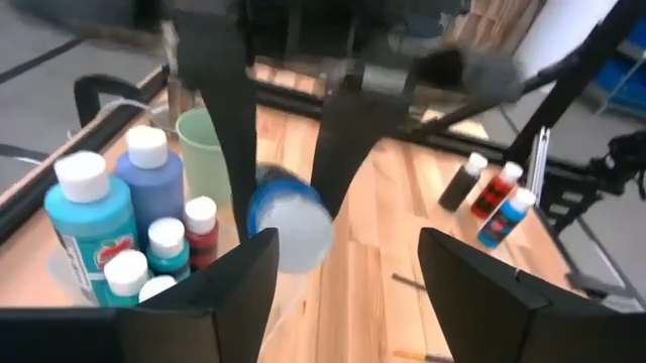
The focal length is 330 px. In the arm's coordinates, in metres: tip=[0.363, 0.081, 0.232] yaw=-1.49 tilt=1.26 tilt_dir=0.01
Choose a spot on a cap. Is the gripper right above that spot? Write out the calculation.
Cap: at (79, 167)
Going straight down, the gripper lands: below the image
Gap right in the image: about -0.157 m
Gap up in the image: about 0.095 m
Image right, in the arm's axes = (cos(yaw), sin(yaw)) = (cos(-1.49), sin(-1.49)) = (0.081, -0.997)
Image up, in the arm's axes = (-sin(yaw), cos(yaw)) = (0.997, 0.081)
Move = gap right * image right + gap up * image up = -0.157 * (0.081, -0.997) + 0.095 * (0.997, 0.081) = (0.082, 0.164) m
New position = tip + move = (0.363, 0.081) + (0.082, 0.164) = (0.445, 0.245) m
Length of the move = sqrt(0.082^2 + 0.164^2) = 0.183 m
Lined up (within 0.02 m)? 0.183 >= 0.02, so no
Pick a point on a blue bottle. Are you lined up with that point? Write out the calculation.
Blue bottle: at (148, 167)
Going straight down, the gripper lands: below the image
Gap right in the image: about -0.129 m
Gap up in the image: about 0.129 m
Image right, in the arm's axes = (cos(yaw), sin(yaw)) = (cos(-1.49), sin(-1.49)) = (0.081, -0.997)
Image up, in the arm's axes = (-sin(yaw), cos(yaw)) = (0.997, 0.081)
Move = gap right * image right + gap up * image up = -0.129 * (0.081, -0.997) + 0.129 * (0.997, 0.081) = (0.118, 0.139) m
New position = tip + move = (0.363, 0.081) + (0.118, 0.139) = (0.481, 0.220) m
Length of the move = sqrt(0.118^2 + 0.139^2) = 0.182 m
Lined up (within 0.02 m)? 0.182 >= 0.02, so no
